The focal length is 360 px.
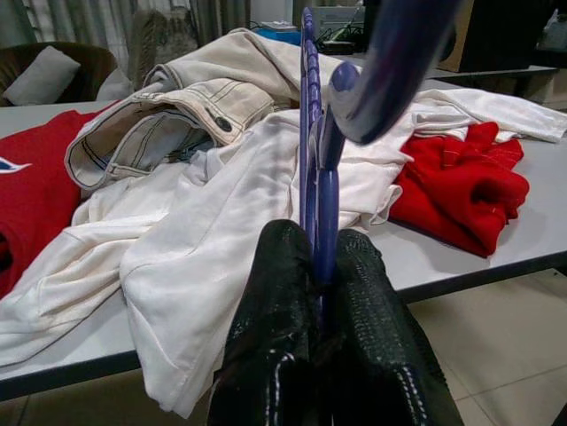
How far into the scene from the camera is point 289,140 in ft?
0.976

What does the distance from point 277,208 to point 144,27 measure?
1289mm

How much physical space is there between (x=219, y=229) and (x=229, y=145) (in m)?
0.091

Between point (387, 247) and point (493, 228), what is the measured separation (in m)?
0.078

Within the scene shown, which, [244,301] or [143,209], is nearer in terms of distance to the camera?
[244,301]

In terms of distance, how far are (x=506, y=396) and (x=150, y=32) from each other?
5.120 ft

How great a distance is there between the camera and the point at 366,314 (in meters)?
0.061

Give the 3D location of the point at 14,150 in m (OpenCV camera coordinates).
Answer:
(-0.288, -0.064, 0.378)

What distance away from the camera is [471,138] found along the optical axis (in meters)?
0.432

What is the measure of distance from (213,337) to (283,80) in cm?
32.2

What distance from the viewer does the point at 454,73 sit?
982 millimetres

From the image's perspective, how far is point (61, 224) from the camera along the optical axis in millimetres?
299

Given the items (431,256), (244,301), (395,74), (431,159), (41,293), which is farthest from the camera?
(431,159)

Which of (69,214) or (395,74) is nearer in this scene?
(395,74)

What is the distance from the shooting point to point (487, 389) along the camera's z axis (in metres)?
0.923

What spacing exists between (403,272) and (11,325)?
0.812ft

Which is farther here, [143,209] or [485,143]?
[485,143]

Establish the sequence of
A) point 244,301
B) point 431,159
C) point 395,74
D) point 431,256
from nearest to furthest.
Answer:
point 395,74 < point 244,301 < point 431,256 < point 431,159

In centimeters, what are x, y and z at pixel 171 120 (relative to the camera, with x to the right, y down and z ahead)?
(-10.5, -8.3, 32.7)

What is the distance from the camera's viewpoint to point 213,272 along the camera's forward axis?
218 millimetres

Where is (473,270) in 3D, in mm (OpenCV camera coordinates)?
(139, 44, 266)

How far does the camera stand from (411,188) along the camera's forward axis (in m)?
0.323

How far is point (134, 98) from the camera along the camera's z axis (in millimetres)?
301
